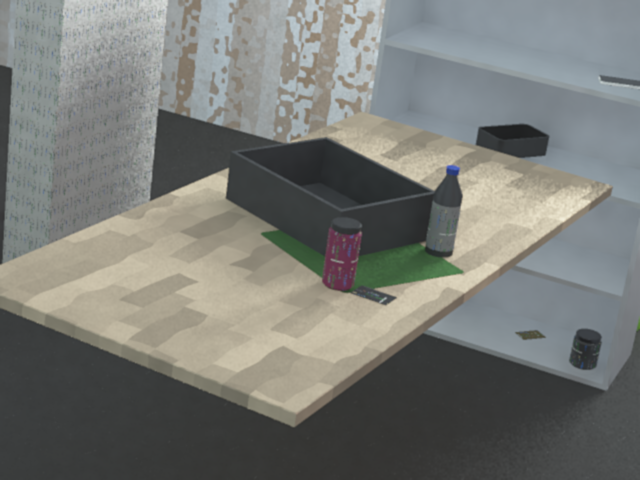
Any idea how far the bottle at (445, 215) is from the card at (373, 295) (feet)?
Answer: 1.0 ft.
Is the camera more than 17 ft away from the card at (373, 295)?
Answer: No.
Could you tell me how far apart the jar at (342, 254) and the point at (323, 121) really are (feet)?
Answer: 9.9 ft.
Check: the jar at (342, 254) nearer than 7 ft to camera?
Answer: No.
